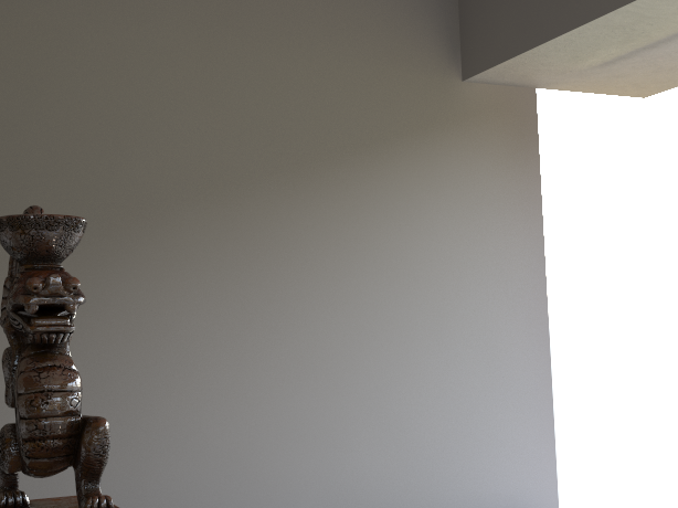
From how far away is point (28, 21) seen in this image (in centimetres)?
432

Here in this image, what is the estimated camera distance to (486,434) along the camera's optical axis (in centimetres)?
518

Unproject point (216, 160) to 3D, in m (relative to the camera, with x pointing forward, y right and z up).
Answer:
(4.65, -0.58, 0.44)

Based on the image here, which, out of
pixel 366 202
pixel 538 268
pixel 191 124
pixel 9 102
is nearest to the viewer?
pixel 9 102

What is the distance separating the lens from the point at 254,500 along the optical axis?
15.0ft

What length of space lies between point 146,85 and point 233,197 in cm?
66

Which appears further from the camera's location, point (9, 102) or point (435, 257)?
point (435, 257)

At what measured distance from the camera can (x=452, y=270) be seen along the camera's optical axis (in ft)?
17.0

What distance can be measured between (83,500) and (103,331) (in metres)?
3.52

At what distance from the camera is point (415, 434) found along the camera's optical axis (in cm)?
499

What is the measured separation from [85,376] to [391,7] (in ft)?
8.11

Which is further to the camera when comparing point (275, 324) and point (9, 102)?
point (275, 324)

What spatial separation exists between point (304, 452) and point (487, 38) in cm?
231

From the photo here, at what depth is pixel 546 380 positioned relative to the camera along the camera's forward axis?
212 inches

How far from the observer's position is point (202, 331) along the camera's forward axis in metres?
4.54

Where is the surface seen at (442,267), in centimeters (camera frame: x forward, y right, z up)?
(516, 54, -7)

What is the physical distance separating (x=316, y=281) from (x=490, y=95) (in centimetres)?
149

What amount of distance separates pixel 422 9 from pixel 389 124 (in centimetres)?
68

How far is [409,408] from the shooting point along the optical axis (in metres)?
4.99

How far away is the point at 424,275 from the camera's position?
5.10 m

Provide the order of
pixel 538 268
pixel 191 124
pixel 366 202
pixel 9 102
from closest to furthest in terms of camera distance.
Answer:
pixel 9 102 < pixel 191 124 < pixel 366 202 < pixel 538 268

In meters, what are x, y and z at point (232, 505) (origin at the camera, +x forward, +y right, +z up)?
(4.52, -0.50, -1.17)
